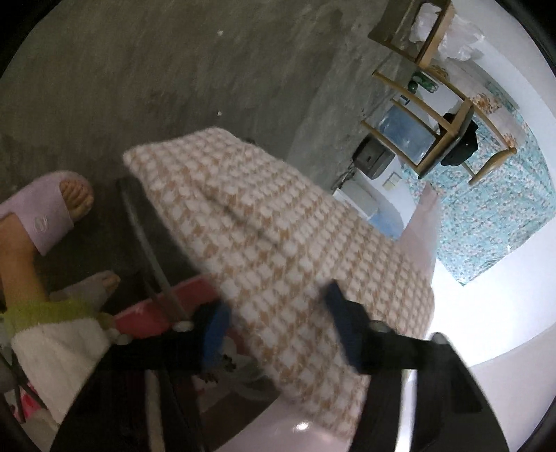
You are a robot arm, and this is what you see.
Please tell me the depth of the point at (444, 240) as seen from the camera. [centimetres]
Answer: Roughly 134.5 centimetres.
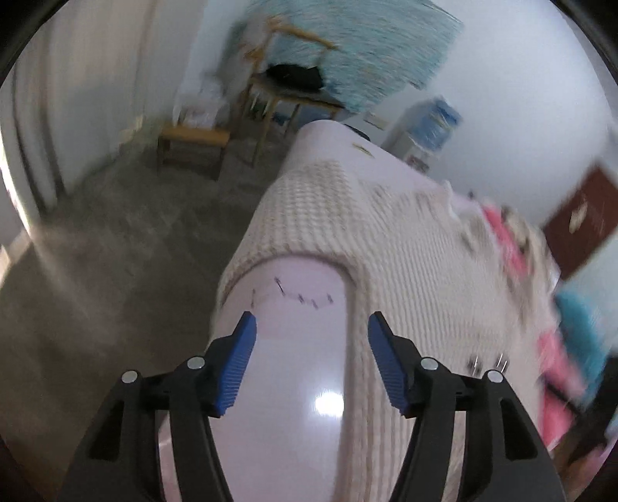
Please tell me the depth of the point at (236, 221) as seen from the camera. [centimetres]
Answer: Roughly 83.6 centimetres.
